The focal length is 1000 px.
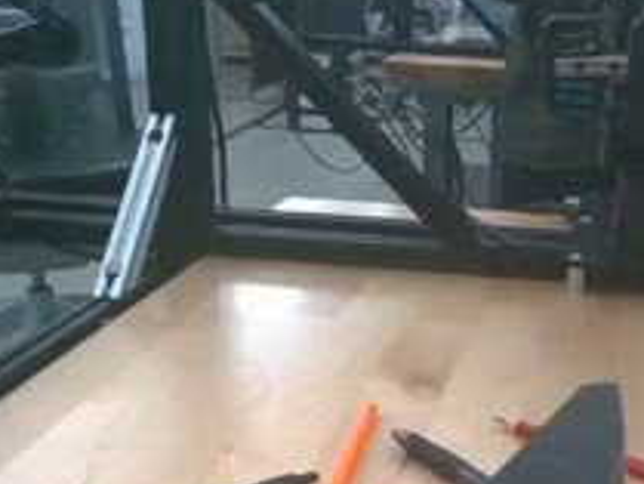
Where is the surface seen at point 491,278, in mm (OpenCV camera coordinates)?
(130, 28, 770)

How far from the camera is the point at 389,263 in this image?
2.619 ft

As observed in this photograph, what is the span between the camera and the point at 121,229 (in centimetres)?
76.6

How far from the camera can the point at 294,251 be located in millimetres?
821

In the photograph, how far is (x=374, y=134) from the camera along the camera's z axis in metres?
0.757

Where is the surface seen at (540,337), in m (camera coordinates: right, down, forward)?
(0.143, 0.063, 0.653)

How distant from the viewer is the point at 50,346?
2.158 ft

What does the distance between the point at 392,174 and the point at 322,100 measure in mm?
74

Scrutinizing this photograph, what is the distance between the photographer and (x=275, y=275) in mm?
794

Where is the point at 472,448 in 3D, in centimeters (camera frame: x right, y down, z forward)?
(7.7, 10.5, 51.0)

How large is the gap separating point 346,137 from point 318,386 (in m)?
0.233

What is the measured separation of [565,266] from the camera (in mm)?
746

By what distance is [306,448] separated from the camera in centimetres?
52.2

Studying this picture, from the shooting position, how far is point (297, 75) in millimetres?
768
